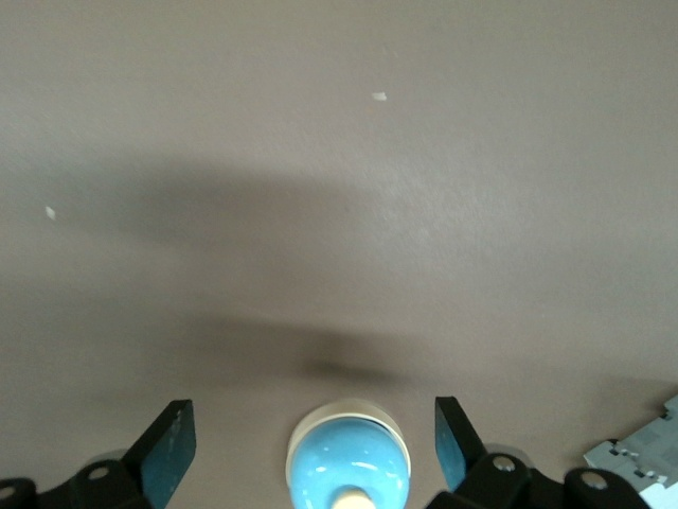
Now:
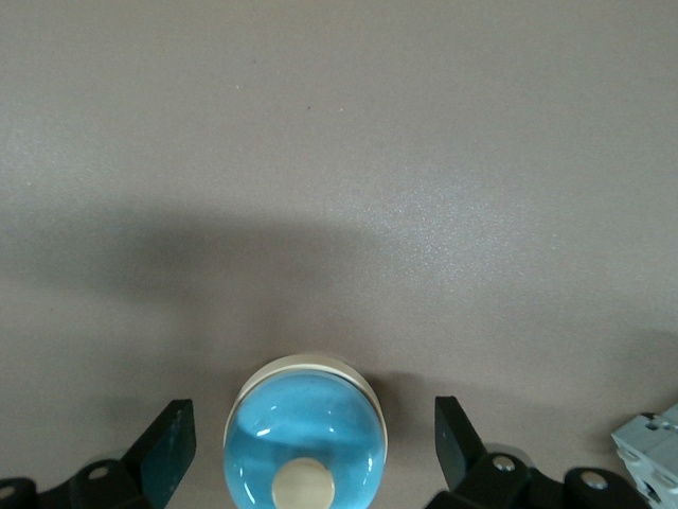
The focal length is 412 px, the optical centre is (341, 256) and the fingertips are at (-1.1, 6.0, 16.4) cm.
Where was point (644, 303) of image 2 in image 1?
[615, 356]
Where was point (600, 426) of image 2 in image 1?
[574, 450]
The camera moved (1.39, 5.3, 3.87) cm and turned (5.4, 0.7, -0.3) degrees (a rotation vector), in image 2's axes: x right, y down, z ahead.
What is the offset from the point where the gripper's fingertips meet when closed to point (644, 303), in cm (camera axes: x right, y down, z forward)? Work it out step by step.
In image 1: (615, 356)
Lens distortion: small
Corrected for the turn = (615, 356) rotated by (-5.4, -0.7, 0.3) degrees = (615, 399)
Disparity in y = 399 - 303 = 96 px
Pixels from centre = 399 - 256 = 143 px
Depth = (focal length · move down - pixels from centre · move ahead) / disparity = (412 · 5.3 - 143 · 3.87) / 96 = (2183.6 - 553.41) / 96 = 1630.19 / 96 = 17.0 cm
Right of the camera ≈ 12.7 cm
Down from the camera ≈ 2.0 cm
From the fingertips = (right, down, depth) - fingertips = (12.7, 2.0, 17.0) - (-1.1, 6.0, 16.4) = (13.8, -4.0, 0.6) cm
Is that point where the fingertips would close? no
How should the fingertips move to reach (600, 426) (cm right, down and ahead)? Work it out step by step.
In image 1: (574, 450)
Lens distortion: small
Corrected for the turn = (574, 450) rotated by (-5.4, -0.7, 0.3) degrees = (578, 499)
Disparity in y = 499 - 426 = 73 px
Pixels from centre = 499 - 256 = 243 px
Depth = (focal length · move down - pixels from centre · move ahead) / disparity = (412 · 5.3 - 243 · 3.87) / 73 = (2183.6 - 940.41) / 73 = 1243.19 / 73 = 17.0 cm
Right of the camera = (x - centre x) · depth / focal length = (600 - 341) · 17.0 / 412 = 10.7 cm
Down from the camera = (y - centre y) · depth / focal length = (426 - 256) · 17.0 / 412 = 7.0 cm
From the fingertips = (right, down, depth) - fingertips = (10.7, 7.0, 17.0) - (-1.1, 6.0, 16.4) = (11.8, 1.0, 0.6) cm
Is that point where the fingertips would close? no
